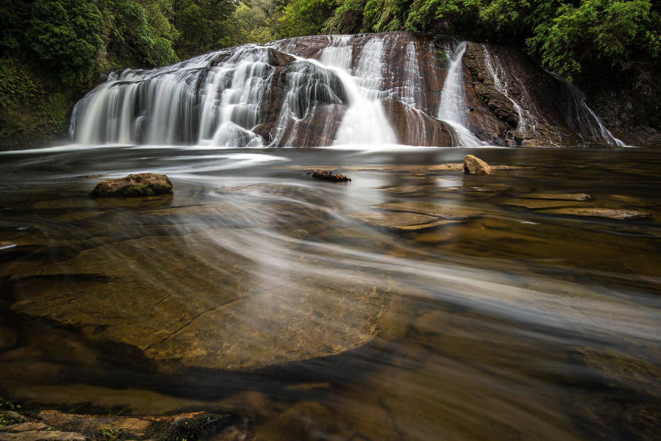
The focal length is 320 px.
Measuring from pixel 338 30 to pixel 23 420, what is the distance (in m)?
28.8

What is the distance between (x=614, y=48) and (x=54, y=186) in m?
17.8

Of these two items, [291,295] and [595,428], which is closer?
[595,428]

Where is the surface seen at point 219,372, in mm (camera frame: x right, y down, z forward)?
(-391, 535, 1119)

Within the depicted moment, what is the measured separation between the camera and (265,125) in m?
12.4

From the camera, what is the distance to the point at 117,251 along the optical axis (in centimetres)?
219

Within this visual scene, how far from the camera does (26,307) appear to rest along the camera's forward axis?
149 centimetres

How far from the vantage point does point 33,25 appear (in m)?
11.6

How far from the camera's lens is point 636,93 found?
14.1 m

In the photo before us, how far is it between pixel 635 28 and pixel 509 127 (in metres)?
5.34

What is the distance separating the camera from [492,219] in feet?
9.97

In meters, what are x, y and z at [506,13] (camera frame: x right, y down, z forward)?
(7.94, -9.34, 14.34)

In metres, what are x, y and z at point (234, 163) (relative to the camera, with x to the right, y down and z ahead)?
(-2.49, -1.47, 8.20)

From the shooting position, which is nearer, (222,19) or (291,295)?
(291,295)

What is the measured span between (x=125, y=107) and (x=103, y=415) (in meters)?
16.0

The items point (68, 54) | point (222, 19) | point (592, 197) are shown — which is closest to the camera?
point (592, 197)

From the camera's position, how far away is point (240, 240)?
247 cm

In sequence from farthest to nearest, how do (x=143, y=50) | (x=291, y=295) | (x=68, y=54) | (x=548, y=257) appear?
(x=143, y=50), (x=68, y=54), (x=548, y=257), (x=291, y=295)

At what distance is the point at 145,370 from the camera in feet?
3.70

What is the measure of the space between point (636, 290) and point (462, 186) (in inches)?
121

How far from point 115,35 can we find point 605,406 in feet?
71.9

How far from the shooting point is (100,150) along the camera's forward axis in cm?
1144

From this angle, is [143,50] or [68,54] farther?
[143,50]
